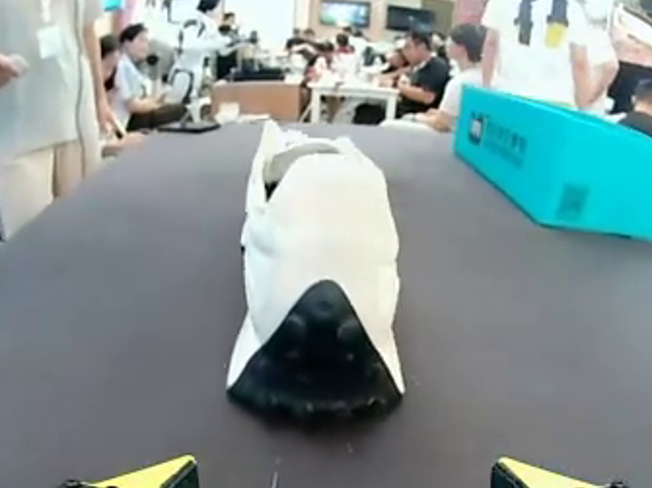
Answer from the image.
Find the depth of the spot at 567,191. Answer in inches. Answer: 16.9 inches
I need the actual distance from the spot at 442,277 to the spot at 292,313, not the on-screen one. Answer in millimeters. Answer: 197 millimeters
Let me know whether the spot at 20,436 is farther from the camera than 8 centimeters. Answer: yep
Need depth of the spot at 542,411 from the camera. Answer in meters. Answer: 0.192 meters
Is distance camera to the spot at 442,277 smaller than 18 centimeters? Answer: nope
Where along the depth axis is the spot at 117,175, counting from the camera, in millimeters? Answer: 575 millimeters
